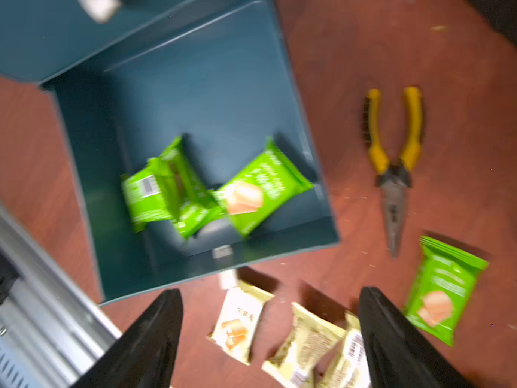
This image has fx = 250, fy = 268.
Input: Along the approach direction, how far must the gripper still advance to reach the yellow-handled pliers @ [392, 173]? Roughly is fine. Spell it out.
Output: Sixteen centimetres
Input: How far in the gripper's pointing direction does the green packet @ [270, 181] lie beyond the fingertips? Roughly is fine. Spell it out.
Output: Eleven centimetres
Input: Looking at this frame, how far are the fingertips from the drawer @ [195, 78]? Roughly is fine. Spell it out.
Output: Twenty centimetres
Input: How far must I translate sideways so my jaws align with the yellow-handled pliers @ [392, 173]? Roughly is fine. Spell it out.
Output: Right: twelve centimetres
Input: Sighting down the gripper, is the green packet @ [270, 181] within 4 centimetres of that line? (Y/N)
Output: Y
